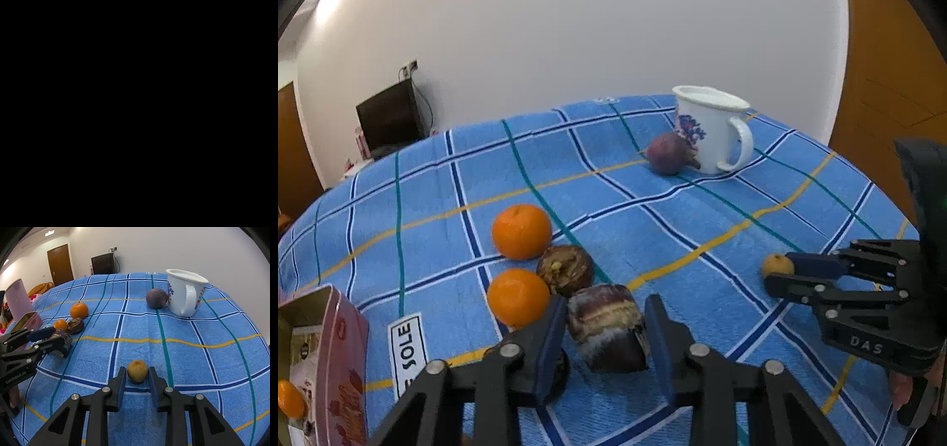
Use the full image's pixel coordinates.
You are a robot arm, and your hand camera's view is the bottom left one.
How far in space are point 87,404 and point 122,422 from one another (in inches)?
2.04

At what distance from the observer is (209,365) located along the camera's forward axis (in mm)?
129

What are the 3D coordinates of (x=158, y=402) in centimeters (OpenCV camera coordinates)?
(1.6, 4.3, 6.5)

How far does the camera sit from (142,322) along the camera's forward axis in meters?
0.194

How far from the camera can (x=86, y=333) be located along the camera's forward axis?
0.590 ft

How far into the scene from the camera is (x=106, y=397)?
6.9 cm

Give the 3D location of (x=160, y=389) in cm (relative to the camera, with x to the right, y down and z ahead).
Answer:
(2.0, 3.8, 7.7)

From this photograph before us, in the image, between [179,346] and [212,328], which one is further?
[212,328]

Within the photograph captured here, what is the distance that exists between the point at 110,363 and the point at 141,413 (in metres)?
0.076

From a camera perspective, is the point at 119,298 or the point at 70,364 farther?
the point at 119,298

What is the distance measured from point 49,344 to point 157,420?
0.163 meters

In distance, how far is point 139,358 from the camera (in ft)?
0.462

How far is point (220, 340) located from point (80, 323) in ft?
0.907

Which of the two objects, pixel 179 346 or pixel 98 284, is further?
pixel 98 284

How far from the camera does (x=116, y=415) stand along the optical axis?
9.2cm

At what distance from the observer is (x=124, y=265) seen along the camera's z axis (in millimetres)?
1295

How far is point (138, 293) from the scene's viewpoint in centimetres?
27.8
